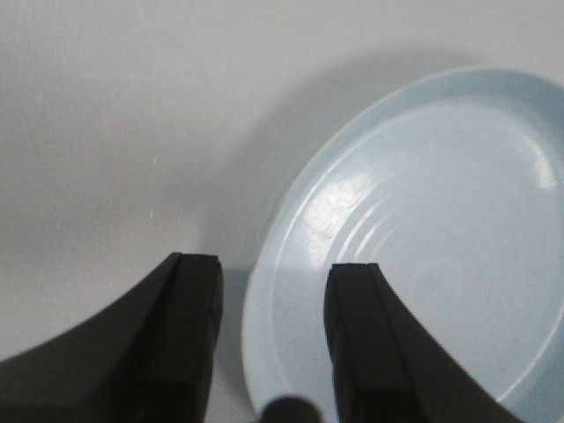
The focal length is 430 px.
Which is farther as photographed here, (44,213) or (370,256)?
(370,256)

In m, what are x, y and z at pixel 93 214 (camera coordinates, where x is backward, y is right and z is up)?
(-0.143, -0.062, -0.007)

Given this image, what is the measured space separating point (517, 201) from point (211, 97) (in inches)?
5.45

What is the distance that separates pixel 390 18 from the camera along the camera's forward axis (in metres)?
0.155

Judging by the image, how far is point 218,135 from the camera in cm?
14.9

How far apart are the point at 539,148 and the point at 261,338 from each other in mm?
141

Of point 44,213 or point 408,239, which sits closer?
point 44,213

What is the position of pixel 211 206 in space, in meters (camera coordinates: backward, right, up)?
(-0.154, -0.025, -0.005)

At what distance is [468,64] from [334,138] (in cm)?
6.1

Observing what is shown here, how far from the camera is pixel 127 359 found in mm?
69

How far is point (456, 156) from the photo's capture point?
176 millimetres

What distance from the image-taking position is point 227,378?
17.0cm

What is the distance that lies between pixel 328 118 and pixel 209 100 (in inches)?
1.69

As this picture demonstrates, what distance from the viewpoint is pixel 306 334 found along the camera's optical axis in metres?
0.173

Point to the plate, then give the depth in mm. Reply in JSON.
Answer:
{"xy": [423, 238], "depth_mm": 179}

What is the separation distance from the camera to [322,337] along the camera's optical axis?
0.175 meters

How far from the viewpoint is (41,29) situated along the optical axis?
0.128 meters
